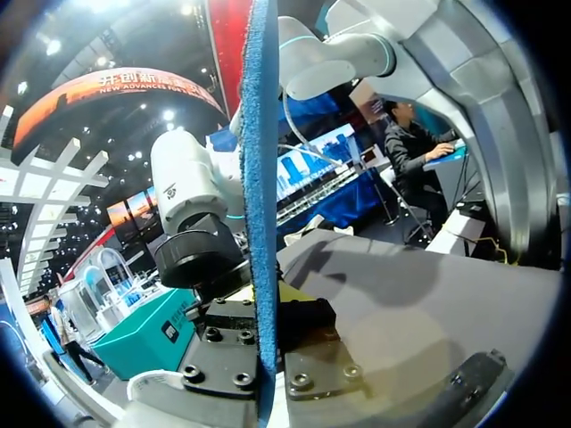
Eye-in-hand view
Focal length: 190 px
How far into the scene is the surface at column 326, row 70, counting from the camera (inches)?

Somewhere near 10.0 in.

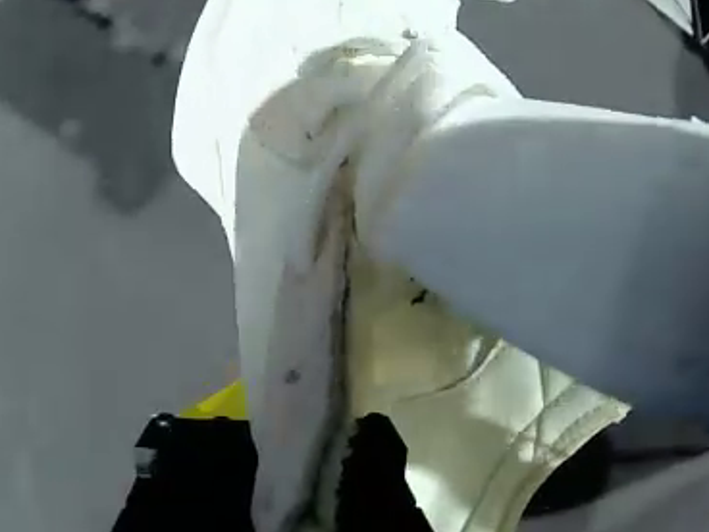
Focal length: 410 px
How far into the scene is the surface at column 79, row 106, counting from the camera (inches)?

Somewhere near 9.3 in.

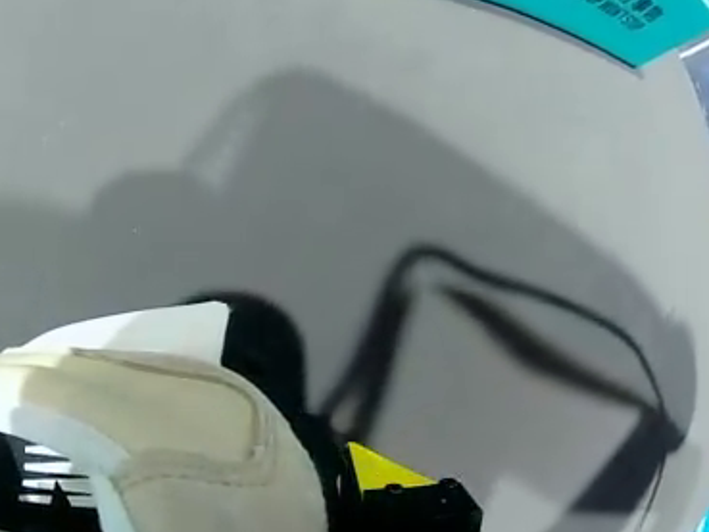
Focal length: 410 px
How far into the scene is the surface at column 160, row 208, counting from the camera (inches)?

Somewhere near 6.6 in.

